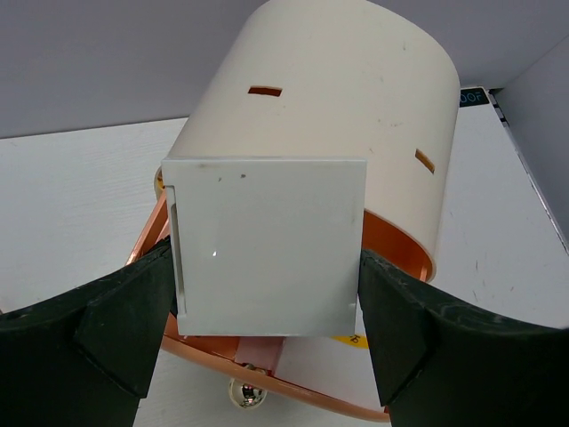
Q: Compute the depth of the spot at <221, 168> in camera coordinates. (in centimeters) No need to be exact. Answer in JSON.
A: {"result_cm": 13}
Q: Compute the depth of the spot at <44, 253> in camera coordinates. (in centimeters) No need to be exact. Answer in JSON.
A: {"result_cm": 39}
Q: Compute the depth of the spot at <118, 111> in camera coordinates. (in centimeters) No need to be exact. Answer in JSON.
A: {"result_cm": 43}
Q: Compute the depth of the spot at <459, 256> in camera coordinates. (in centimeters) No need to be exact. Answer in JSON.
A: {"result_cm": 49}
Q: Compute the depth of the spot at <216, 244> in camera coordinates. (in centimeters) No need to be exact. Answer in JSON.
A: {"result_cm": 14}
